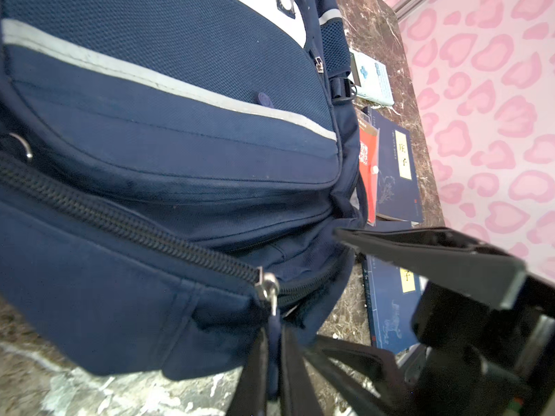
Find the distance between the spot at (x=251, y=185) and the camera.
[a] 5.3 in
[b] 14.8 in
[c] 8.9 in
a
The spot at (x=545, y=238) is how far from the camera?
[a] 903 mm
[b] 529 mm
b
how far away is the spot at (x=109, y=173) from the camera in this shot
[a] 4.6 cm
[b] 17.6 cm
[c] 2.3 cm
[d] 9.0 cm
d
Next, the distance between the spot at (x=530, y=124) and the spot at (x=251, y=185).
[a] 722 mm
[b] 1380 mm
a
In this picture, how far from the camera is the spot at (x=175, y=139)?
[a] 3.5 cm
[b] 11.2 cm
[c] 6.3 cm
b
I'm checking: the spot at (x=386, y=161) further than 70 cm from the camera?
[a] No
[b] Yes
a
